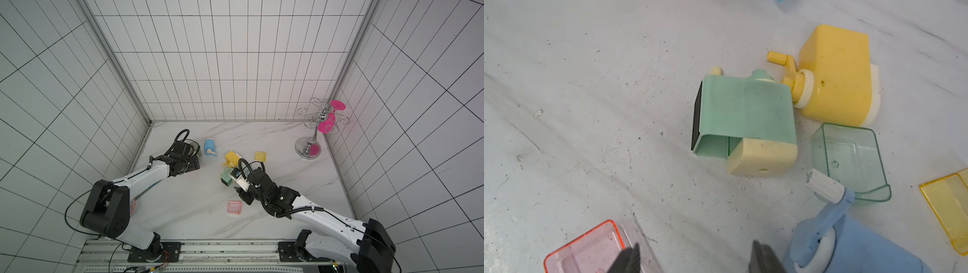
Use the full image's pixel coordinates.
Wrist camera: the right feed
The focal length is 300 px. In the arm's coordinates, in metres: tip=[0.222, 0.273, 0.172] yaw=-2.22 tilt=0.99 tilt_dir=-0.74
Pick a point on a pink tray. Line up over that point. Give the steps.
Pink tray: at (582, 265)
Going straight down, the gripper lands at: (670, 271)
Error right in the picture ~ -0.066 m
Error up in the picture ~ 0.003 m
Picture right, in the arm's axes = (cos(yaw), sin(yaw)) = (cos(-2.22), sin(-2.22)) = (-0.605, -0.797)
Picture up, in the arm's axes = (-sin(yaw), cos(yaw)) = (0.797, -0.605)
Move = error right * picture right + error up * picture up = -0.066 * (-0.605, -0.797) + 0.003 * (0.797, -0.605) = (0.042, 0.051) m
Goal = tip + move = (0.222, 0.273) + (0.042, 0.051) = (0.264, 0.324) m
Length of the move = sqrt(0.042**2 + 0.051**2) = 0.066 m
Lined up before moving (within 0.02 m)? 0.066 >= 0.02, so no
